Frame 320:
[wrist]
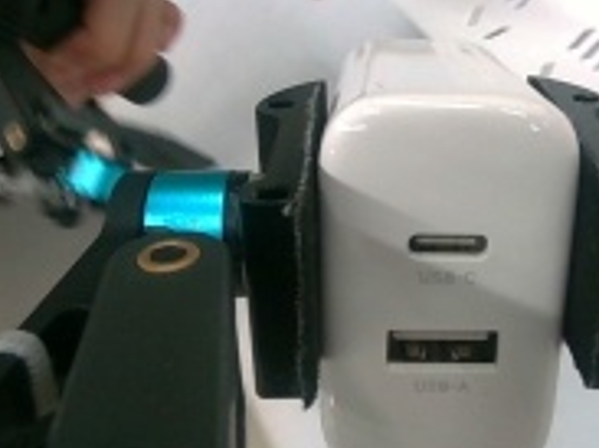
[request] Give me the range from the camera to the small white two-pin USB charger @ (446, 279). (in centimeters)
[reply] 9.6
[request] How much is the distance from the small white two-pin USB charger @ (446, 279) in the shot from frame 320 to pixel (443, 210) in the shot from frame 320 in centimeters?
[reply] 1.0
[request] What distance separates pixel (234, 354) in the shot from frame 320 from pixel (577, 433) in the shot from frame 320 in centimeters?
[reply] 15.1
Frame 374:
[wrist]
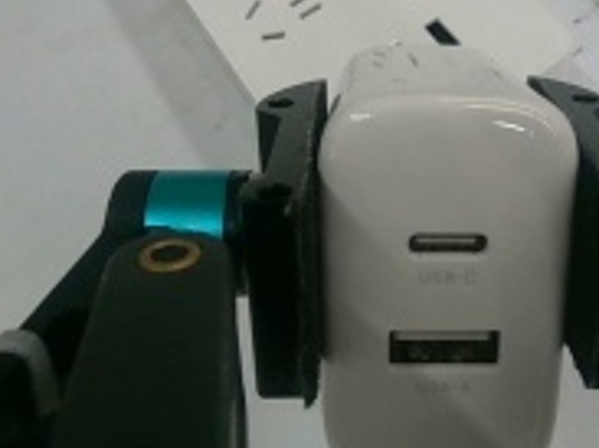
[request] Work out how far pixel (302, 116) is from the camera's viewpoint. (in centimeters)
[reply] 10.9
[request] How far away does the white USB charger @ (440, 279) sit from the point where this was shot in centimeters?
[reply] 9.6
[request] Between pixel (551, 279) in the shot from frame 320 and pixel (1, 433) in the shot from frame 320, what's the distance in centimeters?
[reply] 6.8
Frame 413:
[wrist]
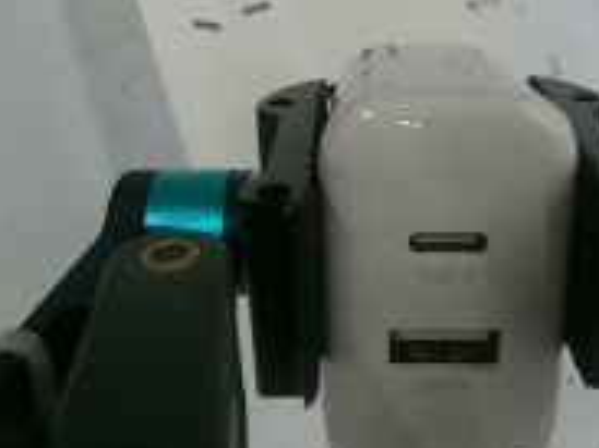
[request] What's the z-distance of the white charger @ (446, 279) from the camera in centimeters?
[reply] 9.6
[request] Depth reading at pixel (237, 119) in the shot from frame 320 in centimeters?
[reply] 37.1
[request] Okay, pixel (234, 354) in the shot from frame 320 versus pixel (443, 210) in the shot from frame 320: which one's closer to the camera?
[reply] pixel (234, 354) in the shot from frame 320
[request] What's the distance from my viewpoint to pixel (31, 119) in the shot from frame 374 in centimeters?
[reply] 27.0
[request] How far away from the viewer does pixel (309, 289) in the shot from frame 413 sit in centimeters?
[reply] 9.3
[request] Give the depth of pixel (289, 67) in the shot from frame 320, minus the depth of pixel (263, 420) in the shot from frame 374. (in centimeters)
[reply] 15.1
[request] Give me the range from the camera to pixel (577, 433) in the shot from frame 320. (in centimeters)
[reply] 18.6
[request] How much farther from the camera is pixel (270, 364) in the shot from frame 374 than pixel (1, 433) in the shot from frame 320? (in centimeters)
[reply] 2.4
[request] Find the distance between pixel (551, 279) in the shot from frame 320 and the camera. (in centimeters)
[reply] 9.6
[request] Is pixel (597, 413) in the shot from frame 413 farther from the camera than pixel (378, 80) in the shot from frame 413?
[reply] yes
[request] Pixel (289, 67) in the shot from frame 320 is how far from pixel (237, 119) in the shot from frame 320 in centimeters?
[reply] 3.9
